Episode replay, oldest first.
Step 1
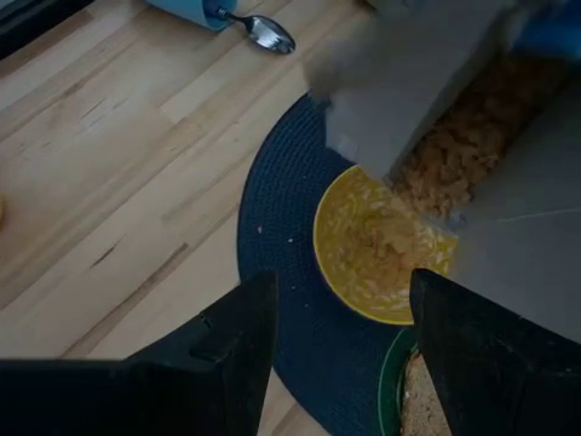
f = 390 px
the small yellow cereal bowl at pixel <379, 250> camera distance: 30.1 centimetres
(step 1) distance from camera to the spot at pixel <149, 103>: 36.1 centimetres
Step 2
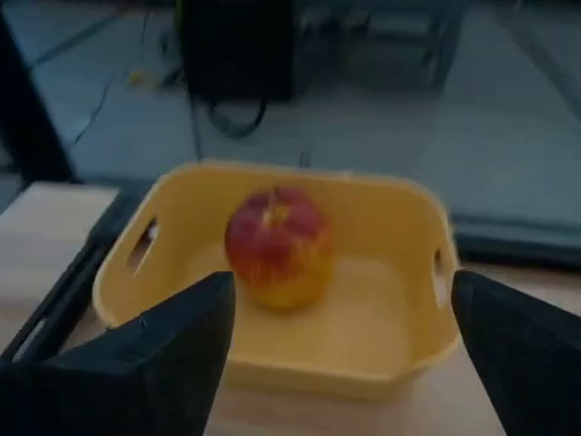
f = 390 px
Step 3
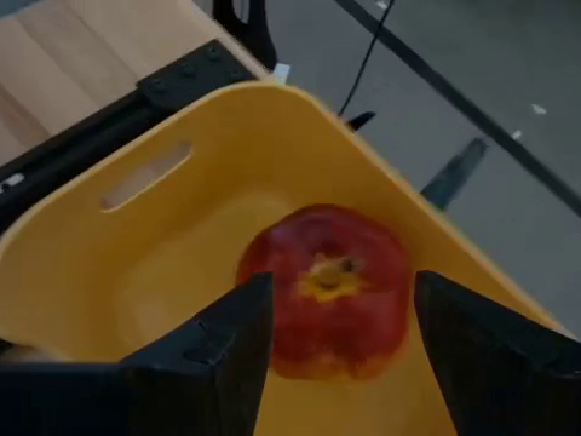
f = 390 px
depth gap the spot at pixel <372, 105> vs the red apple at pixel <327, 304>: 115.0 centimetres
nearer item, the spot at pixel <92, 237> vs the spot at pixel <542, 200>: The spot at pixel <92, 237>
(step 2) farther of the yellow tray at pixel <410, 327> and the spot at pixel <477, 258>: The spot at pixel <477, 258>
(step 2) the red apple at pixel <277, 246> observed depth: 24.4 centimetres
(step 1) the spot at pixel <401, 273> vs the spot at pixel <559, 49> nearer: The spot at pixel <559, 49>
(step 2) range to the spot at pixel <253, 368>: 22.6 centimetres
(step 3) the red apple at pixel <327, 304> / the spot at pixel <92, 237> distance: 10.6 centimetres
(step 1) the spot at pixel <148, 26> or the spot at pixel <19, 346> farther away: The spot at pixel <148, 26>
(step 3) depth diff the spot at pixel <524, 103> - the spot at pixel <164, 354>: 131.3 centimetres
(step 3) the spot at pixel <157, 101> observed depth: 23.2 centimetres
